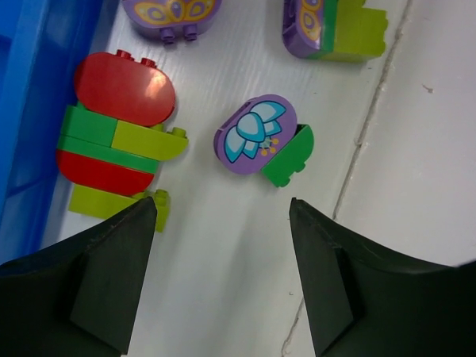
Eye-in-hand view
The red round-topped plastic brick at (x=124, y=89), as compared with the bright blue plastic tray at (x=37, y=20), is found further to the right in the image.
The bright blue plastic tray at (x=37, y=20) is the target; the vertical direction the green brick at (x=71, y=144) needs to travel in the image is up.
To line up with the gripper, the green brick at (x=71, y=144) should be shifted sideways, as seen in the image, to the right.
For the bright blue plastic tray at (x=37, y=20) versus the red round-topped plastic brick at (x=124, y=89) in the camera frame, the vertical direction is up.
